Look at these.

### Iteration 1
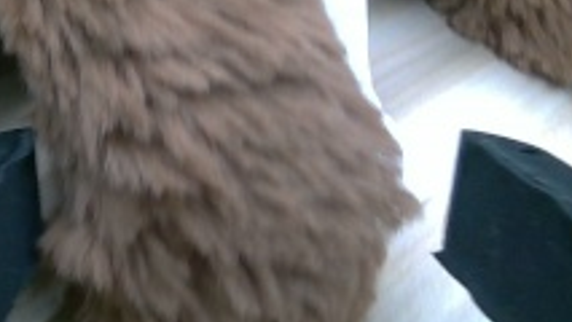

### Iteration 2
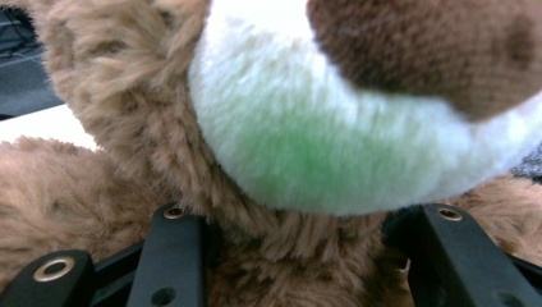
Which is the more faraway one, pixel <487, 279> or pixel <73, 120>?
Pixel <73, 120> is more distant.
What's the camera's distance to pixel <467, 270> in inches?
It's about 2.1 inches away.
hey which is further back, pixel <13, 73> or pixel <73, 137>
Pixel <13, 73>, by depth.
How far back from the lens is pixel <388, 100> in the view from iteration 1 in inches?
Looks like 6.4 inches.
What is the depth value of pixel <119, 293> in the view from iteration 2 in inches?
Roughly 2.5 inches from the viewpoint.
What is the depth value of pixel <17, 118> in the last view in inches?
Somewhere near 13.8 inches.
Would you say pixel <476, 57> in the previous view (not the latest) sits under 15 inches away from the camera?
Yes
